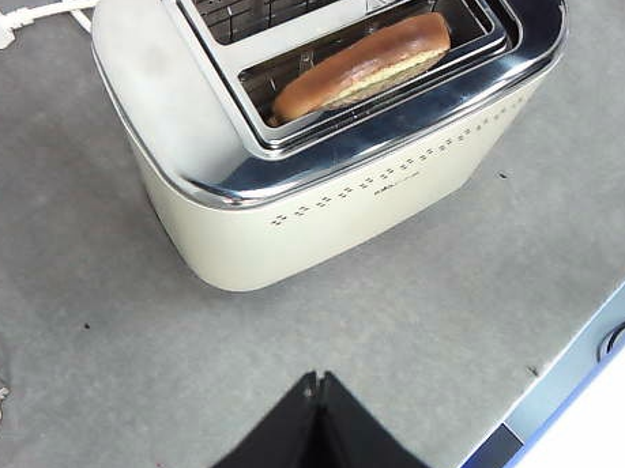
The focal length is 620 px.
Operator: How much greater is the camera distance to the spot at <45, 372> than to the spot at <365, 154>? [inches] Leave out the unit.
Robot: 5
Operator: Range to the spot at <345, 116>? [inches] Leave out the unit.
Robot: 12
Operator: For the log: distance between the toaster at <320, 170> and the spot at <218, 464>? [inches] Leave out the unit.
Robot: 9
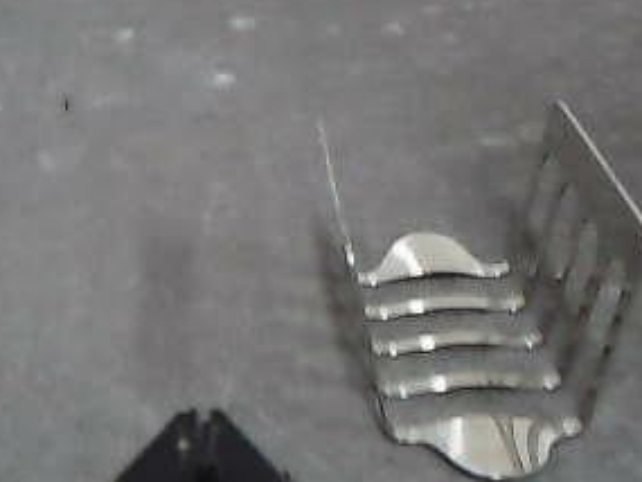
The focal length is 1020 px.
Operator: Range to the rack at <487, 311>? [inches] Leave out the unit.
Robot: 13
Operator: For the log: distance between the rack at <487, 311> and the spot at <113, 399>? [inches] Leave out the unit.
Robot: 5
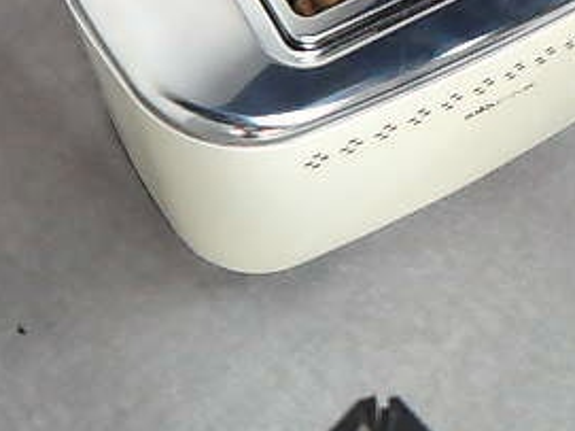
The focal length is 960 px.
Operator: Range to the spot at <503, 419>? [inches] Leave out the unit.
Robot: 18
Operator: For the log: distance between the spot at <221, 408> and the spot at <421, 90>? [inches] Leave out the unit.
Robot: 8
